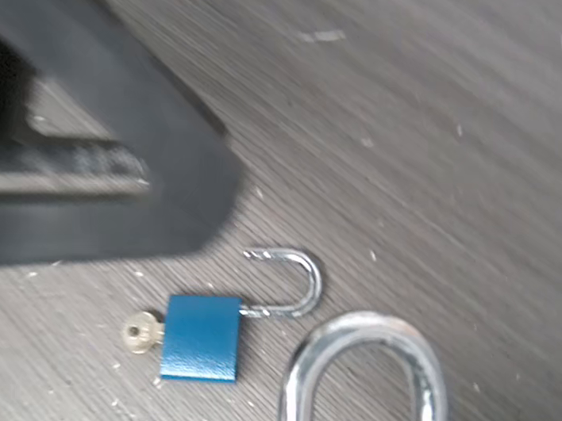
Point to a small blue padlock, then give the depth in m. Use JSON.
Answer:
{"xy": [200, 338], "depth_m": 0.230}

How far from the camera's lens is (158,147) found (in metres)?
0.080

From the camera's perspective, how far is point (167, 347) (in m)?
0.229

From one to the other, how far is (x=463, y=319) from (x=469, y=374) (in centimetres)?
2.2

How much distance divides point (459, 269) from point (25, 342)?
210 millimetres

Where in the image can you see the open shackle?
[363,380]

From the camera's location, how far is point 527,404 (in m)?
0.228

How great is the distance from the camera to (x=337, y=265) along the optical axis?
0.831 ft

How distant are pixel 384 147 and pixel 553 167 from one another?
7.5cm

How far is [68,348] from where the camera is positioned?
24.6 centimetres

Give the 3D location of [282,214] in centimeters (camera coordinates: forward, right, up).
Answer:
(26.4, -0.1, -0.3)

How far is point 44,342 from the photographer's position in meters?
0.248

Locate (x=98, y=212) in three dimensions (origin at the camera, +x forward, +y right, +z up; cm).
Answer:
(8.1, -2.9, -0.1)

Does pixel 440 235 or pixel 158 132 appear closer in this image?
pixel 158 132

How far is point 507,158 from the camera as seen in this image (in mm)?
267

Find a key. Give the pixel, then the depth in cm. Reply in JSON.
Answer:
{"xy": [143, 331], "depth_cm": 24.2}

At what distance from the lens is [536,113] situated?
0.273 m

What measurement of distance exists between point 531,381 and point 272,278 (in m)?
0.117

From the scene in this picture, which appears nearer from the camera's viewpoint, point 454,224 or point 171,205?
point 171,205
